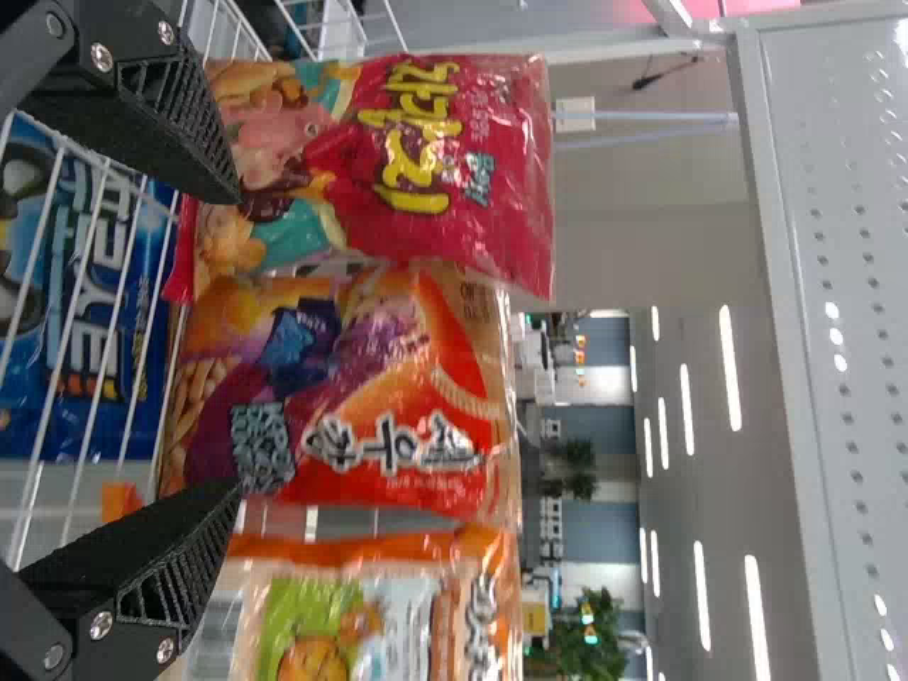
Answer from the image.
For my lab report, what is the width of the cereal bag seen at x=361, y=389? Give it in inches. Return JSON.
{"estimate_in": 4.9}
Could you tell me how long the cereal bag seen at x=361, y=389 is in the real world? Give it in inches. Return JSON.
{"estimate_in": 7.3}
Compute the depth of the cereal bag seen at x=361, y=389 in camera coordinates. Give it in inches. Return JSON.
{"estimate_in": 11.4}
